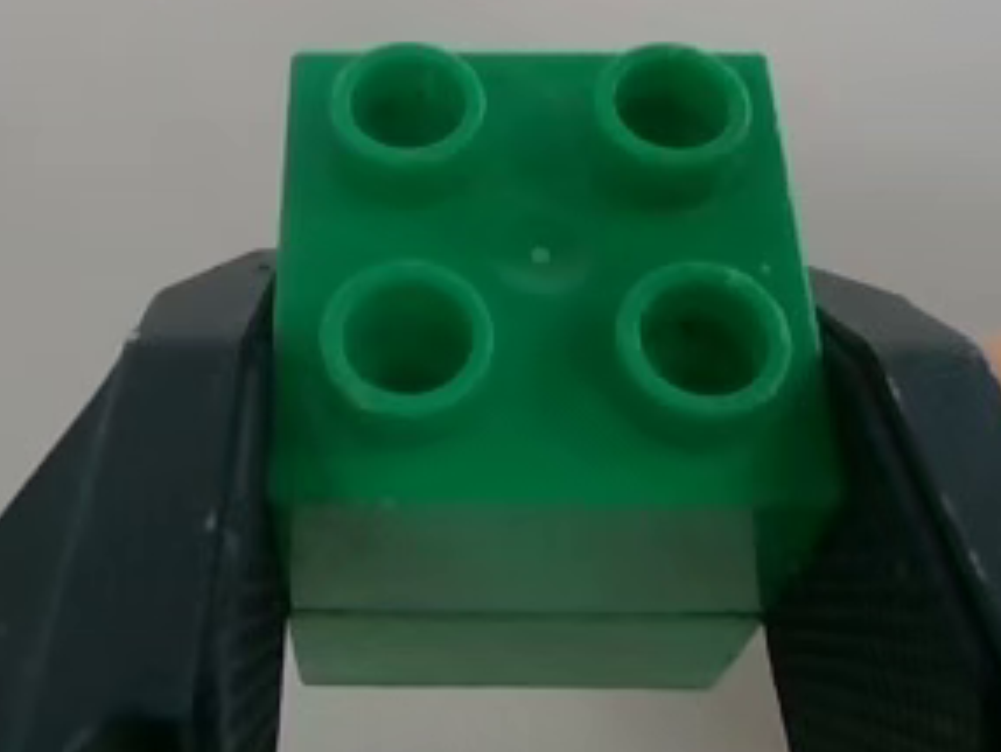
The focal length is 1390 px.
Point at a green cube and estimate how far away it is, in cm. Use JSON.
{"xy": [540, 334], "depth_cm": 8.0}
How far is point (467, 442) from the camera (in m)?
0.077
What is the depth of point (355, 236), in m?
0.085
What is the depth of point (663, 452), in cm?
7.7
